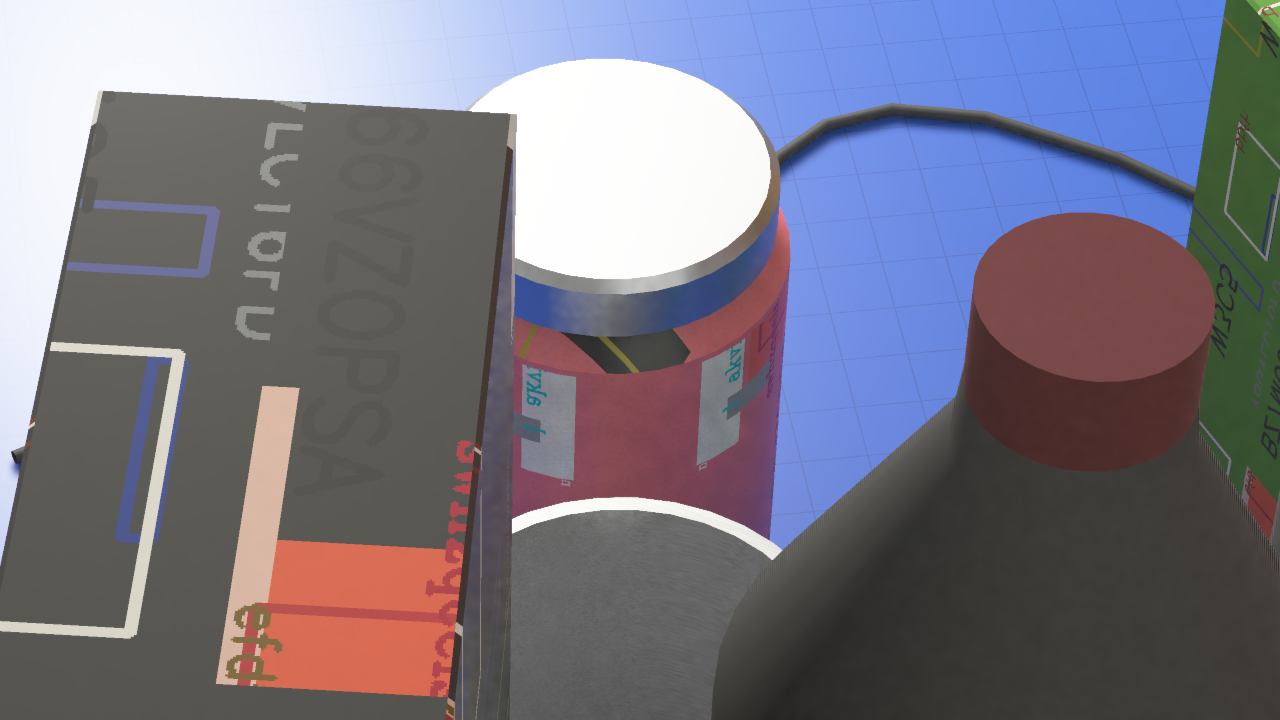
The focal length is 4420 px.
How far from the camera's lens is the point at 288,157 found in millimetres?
574

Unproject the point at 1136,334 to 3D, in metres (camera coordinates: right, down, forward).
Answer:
(0.061, -0.003, 0.543)

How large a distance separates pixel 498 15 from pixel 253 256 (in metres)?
0.499

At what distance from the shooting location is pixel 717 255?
0.820 metres

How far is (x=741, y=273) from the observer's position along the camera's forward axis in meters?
0.827

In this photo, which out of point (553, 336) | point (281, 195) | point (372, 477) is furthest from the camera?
point (553, 336)

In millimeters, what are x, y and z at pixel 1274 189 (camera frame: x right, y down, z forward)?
(120, -32, 840)

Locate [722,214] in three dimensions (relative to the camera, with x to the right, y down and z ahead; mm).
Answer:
(15, -27, 827)

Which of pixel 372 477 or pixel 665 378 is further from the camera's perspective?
pixel 665 378

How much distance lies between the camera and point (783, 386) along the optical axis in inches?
38.21

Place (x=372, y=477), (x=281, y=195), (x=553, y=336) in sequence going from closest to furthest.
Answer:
(x=372, y=477)
(x=281, y=195)
(x=553, y=336)

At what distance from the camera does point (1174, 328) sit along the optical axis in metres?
0.544

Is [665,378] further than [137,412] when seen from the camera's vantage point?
Yes

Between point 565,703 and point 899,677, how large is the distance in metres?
0.257

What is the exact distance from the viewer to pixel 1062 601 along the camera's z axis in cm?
55.7

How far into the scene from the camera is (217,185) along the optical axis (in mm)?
570

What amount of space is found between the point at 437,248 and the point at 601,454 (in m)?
0.280

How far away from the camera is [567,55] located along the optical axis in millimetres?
1046

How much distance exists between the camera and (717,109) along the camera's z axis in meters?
0.847

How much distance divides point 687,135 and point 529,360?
5.4 cm

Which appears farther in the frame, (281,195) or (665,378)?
(665,378)

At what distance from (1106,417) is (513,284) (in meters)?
0.096
